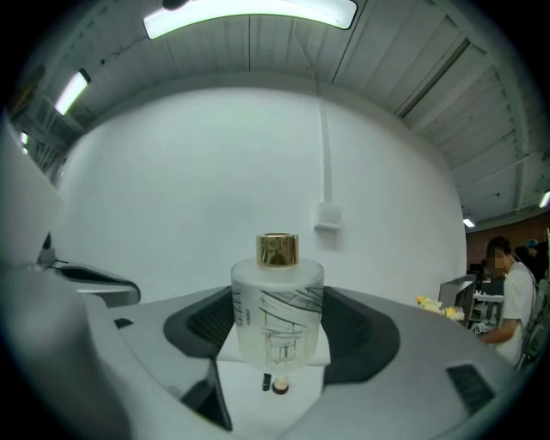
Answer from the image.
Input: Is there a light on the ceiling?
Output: Yes, there is.
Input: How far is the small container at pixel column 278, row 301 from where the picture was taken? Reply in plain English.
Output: That's 0.066 metres.
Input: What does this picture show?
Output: A fisheye view shows a frosted bottle with a gold-coloured top between dark gripper pads, in front of a white wall, with a person off to the right.
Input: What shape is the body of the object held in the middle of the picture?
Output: It is roughly cylindrical with rounded shoulders.
